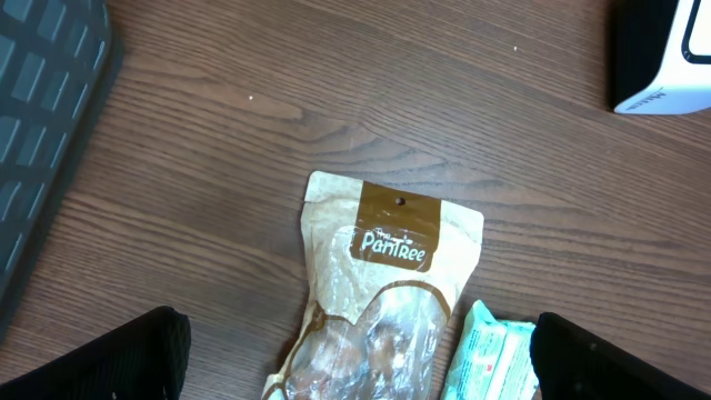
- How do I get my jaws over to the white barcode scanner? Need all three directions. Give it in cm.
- 23.7 cm to the right, 7.1 cm up and 23.8 cm forward to reach the white barcode scanner.
